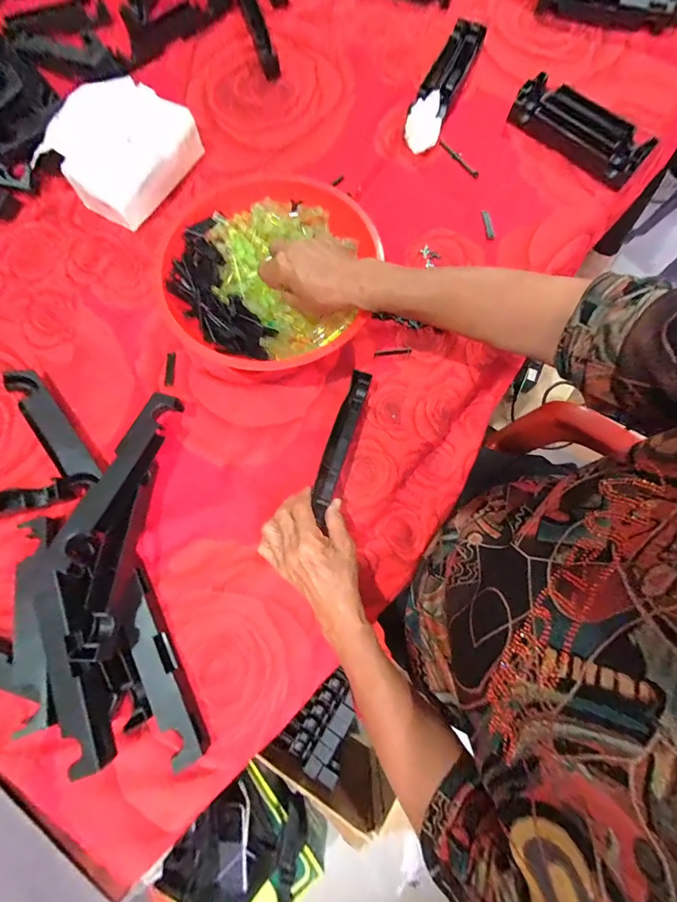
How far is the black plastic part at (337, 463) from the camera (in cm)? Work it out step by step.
Edges: (362, 371), (317, 524)
Physical span ≈ 18.1 cm
Span in the image = sqrt((362 - 317)^2 + (524 - 371)^2) = 159 px
Focal length ≈ 370 px
Depth = focal length * physical span / span in the image = 370 * 18.1 / 159 = 42.1 cm
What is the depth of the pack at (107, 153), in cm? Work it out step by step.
Edges: (65, 99), (177, 185)
Physical span ≈ 18.8 cm
Span in the image = sqrt((177 - 65)^2 + (185 - 99)^2) = 141 px
Depth = focal length * physical span / span in the image = 370 * 18.8 / 141 = 49.3 cm
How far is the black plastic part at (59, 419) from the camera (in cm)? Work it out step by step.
Edges: (26, 370), (96, 481)
Physical span ≈ 14.9 cm
Span in the image = sqrt((96 - 26)^2 + (481 - 370)^2) = 131 px
Depth = focal length * physical span / span in the image = 370 * 14.9 / 131 = 42.1 cm
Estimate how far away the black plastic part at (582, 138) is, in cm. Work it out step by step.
Edges: (517, 93), (639, 167)
Physical span ≈ 20.3 cm
Span in the image = sqrt((639 - 517)^2 + (167 - 93)^2) = 143 px
Depth = focal length * physical span / span in the image = 370 * 20.3 / 143 = 52.5 cm
